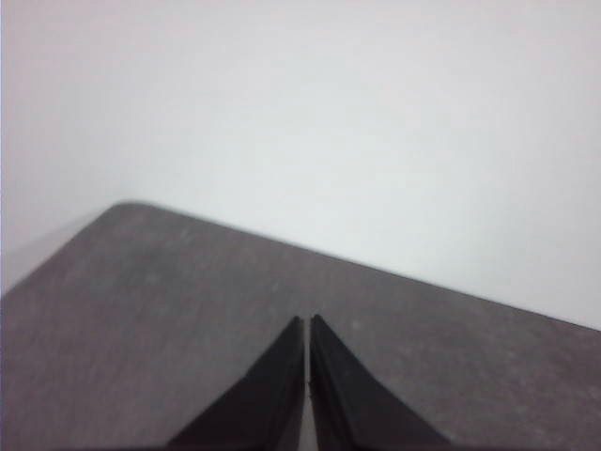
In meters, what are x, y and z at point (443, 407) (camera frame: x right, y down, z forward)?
(0.173, 0.230, 0.544)

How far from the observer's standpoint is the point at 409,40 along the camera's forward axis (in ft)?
2.120

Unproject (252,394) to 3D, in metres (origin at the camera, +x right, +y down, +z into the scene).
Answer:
(-0.011, 0.032, 0.081)

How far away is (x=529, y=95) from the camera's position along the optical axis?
2.216 ft

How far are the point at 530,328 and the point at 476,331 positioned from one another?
0.139 metres

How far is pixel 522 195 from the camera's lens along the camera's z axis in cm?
75.2

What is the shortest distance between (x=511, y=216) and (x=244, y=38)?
548 millimetres

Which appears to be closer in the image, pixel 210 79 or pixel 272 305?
pixel 272 305

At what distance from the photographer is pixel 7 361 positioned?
423 mm

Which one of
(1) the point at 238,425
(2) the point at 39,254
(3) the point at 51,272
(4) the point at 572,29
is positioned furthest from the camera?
(2) the point at 39,254

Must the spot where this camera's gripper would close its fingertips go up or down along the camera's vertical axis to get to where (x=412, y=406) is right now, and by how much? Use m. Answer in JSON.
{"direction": "down", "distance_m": 0.194}

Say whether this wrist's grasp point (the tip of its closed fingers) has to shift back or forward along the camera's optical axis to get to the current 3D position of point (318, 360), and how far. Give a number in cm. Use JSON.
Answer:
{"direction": "back", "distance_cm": 2.7}

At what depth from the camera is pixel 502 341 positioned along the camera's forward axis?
72.8 centimetres

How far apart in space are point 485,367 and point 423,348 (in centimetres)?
9.6

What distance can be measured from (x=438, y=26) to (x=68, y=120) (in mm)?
609

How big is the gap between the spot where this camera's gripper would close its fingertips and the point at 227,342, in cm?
44.0

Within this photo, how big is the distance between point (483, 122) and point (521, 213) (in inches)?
7.49

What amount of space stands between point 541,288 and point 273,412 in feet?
2.949

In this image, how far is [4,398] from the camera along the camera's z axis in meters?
0.388

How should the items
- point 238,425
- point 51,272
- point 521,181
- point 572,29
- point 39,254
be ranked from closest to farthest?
point 238,425, point 51,272, point 572,29, point 521,181, point 39,254

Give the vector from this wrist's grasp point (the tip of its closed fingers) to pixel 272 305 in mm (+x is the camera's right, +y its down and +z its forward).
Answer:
(-52, 88, 506)

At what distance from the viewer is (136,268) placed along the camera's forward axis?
24.29 inches

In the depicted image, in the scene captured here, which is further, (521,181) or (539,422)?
(521,181)

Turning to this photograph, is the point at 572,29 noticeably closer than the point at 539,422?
No

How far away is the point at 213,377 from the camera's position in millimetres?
481

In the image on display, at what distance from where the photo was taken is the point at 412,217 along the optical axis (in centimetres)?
78.0

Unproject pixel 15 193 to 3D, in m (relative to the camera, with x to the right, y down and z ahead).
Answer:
(-0.519, -0.059, 0.761)
